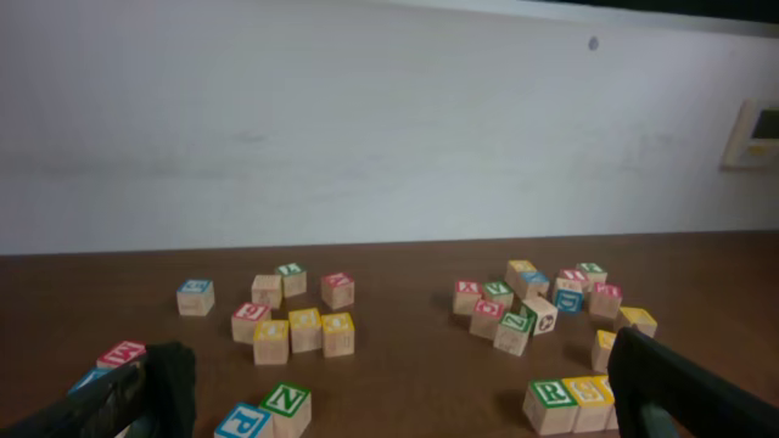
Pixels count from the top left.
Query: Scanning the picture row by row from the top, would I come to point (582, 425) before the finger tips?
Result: no
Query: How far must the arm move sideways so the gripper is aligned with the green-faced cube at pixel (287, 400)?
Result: 8.0 centimeters left
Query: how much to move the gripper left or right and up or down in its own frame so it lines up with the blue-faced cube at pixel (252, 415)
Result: 10.2 centimeters left and 18.8 centimeters down
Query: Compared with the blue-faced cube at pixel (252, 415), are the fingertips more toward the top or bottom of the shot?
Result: top
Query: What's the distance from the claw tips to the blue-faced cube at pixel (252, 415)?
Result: 25.0 centimeters
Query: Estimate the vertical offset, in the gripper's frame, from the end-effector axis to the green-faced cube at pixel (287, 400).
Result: 19.1 centimeters down
